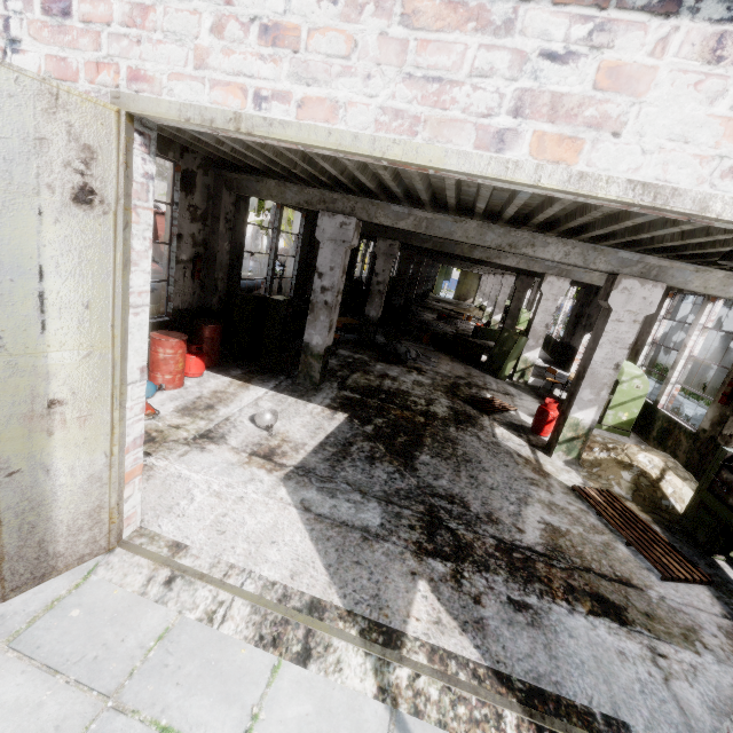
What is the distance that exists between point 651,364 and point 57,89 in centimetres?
3241

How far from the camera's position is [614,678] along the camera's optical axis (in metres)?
3.51

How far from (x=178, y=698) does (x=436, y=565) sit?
9.13 ft

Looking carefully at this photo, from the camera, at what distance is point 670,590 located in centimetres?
484

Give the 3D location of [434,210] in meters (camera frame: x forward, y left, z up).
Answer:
(8.47, -1.57, 3.61)

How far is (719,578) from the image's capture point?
5.28 m

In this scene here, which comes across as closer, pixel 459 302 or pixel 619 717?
pixel 619 717

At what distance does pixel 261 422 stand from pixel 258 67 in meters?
5.05

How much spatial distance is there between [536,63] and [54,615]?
526 cm

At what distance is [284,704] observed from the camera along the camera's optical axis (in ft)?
9.31

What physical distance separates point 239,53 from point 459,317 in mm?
28552

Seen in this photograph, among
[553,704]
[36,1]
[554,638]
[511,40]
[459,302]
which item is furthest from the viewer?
[459,302]

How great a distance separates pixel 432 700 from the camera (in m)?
3.04

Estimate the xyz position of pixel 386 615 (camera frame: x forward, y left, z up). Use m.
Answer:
(3.62, -0.20, -2.46)

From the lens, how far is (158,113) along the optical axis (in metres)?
2.53

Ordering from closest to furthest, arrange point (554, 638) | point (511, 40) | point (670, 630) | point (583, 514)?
point (511, 40)
point (554, 638)
point (670, 630)
point (583, 514)

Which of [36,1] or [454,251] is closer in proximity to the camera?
[36,1]

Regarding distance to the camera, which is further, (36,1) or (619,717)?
(619,717)

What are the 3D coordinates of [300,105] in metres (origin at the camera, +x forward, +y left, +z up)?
(2.31, 0.42, 1.64)

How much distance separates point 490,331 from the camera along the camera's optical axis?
2125 centimetres

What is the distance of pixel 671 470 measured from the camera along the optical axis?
7.34 metres

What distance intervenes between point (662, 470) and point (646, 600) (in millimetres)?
3752

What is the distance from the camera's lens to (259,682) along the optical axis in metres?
2.95
